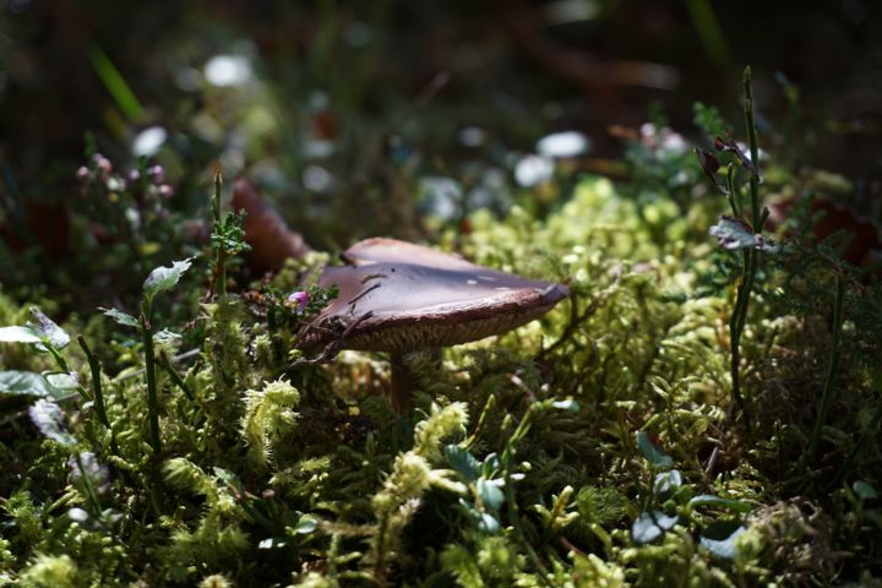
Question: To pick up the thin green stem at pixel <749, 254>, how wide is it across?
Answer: 0.3 centimetres

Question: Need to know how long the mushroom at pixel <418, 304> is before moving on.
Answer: 6.1 centimetres

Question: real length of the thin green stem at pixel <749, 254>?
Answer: 7.9 centimetres

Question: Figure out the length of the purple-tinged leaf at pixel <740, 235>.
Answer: 1.5 centimetres

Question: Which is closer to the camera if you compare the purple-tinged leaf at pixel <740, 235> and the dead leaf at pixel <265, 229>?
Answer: the purple-tinged leaf

